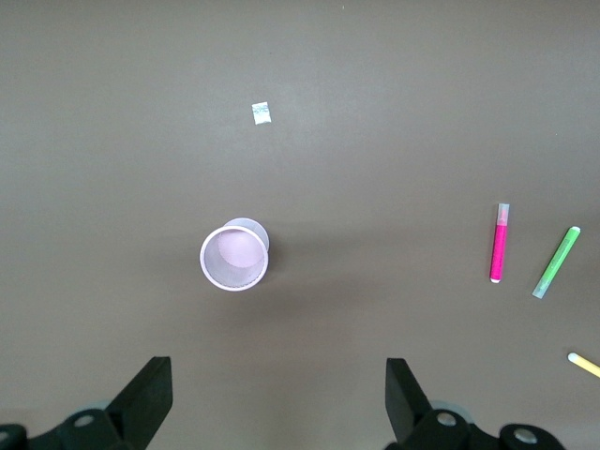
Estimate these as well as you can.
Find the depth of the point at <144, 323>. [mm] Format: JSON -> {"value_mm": 601}
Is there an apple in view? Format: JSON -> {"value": false}
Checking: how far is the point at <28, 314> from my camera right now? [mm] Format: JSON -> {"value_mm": 591}
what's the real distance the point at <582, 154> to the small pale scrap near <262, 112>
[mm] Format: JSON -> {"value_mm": 513}
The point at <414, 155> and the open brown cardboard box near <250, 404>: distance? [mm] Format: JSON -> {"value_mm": null}
